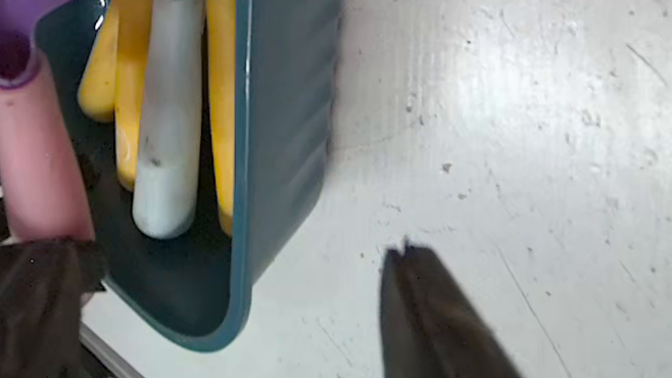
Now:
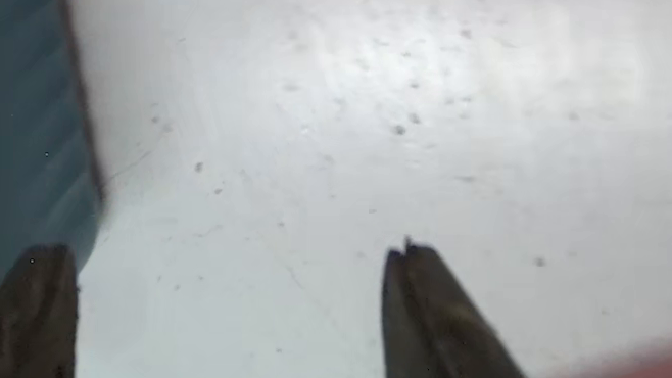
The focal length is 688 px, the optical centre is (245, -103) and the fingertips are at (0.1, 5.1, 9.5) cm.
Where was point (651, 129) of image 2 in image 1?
out of view
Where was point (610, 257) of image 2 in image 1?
out of view
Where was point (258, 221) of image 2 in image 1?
[502, 238]
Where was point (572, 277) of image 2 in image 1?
out of view
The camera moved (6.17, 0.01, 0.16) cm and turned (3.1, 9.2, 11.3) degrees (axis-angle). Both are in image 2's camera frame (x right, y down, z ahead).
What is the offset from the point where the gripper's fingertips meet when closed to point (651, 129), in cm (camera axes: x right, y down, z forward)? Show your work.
Same point in image 1: out of view, so can't triangulate
Depth ≈ 15.1 cm
Right of the camera ≈ 8.9 cm
Down from the camera ≈ 4.8 cm
From the fingertips = (right, down, depth) − fingertips = (8.9, 4.8, 15.1) − (0.1, 5.1, 9.5) = (8.8, -0.3, 5.6) cm
Would closing now pinch that exact spot? no
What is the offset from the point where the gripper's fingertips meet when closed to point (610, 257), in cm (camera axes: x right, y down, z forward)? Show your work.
Same point in image 1: out of view, so can't triangulate
Depth ≈ 16.7 cm
Right of the camera ≈ 8.9 cm
Down from the camera ≈ 8.2 cm
From the fingertips = (right, down, depth) − fingertips = (8.9, 8.2, 16.7) − (0.1, 5.1, 9.5) = (8.8, 3.1, 7.2) cm
Would closing now pinch that exact spot? no
